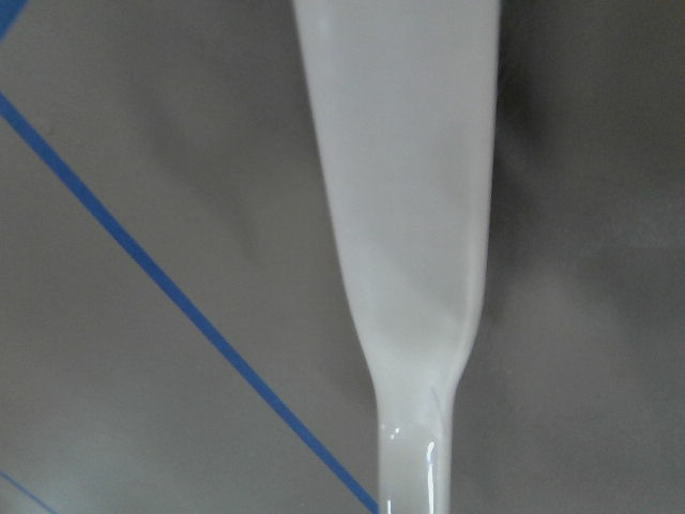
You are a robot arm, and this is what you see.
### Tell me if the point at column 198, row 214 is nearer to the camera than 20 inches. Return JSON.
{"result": true}

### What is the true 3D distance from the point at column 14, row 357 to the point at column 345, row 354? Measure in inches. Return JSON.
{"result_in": 9.6}

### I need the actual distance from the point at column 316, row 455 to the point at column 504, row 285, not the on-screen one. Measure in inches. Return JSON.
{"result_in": 6.6}

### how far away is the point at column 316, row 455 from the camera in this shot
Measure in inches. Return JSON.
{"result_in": 11.4}

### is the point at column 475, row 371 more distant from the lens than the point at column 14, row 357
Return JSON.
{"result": false}

